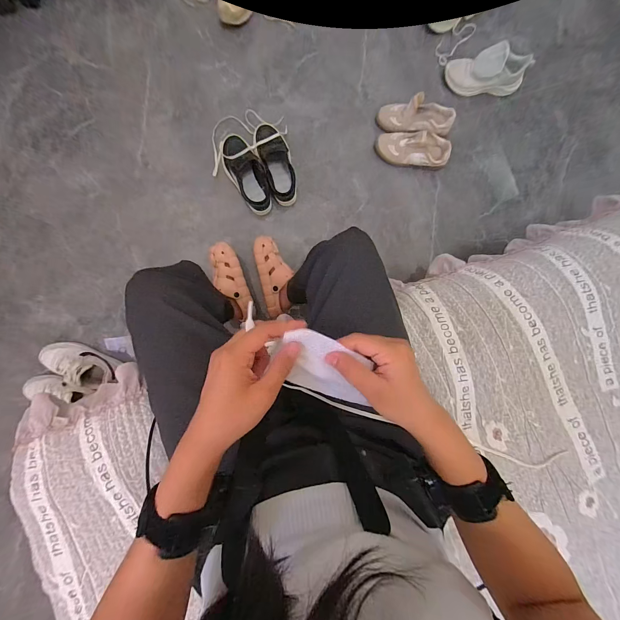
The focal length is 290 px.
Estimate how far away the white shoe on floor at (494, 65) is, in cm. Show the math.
Opposite edges: (449, 89), (533, 57)
Actual size parallel to the image plane ~ 27.3 cm
Size in pixels = sqrt((533 - 449)**2 + (89 - 57)**2) = 90 px
Distance = focal length * actual size / size in pixels = 290 * 27.3 / 90 = 88.0 cm
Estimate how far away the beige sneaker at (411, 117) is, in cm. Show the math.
Opposite edges: (378, 110), (456, 117)
Actual size parallel to the image plane ~ 23.8 cm
Size in pixels = sqrt((456 - 378)**2 + (117 - 110)**2) = 78 px
Distance = focal length * actual size / size in pixels = 290 * 23.8 / 78 = 88.5 cm
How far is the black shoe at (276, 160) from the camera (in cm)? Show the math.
Opposite edges: (263, 123), (292, 205)
Actual size parallel to the image plane ~ 27.0 cm
Size in pixels = sqrt((292 - 263)**2 + (205 - 123)**2) = 87 px
Distance = focal length * actual size / size in pixels = 290 * 27.0 / 87 = 90.0 cm
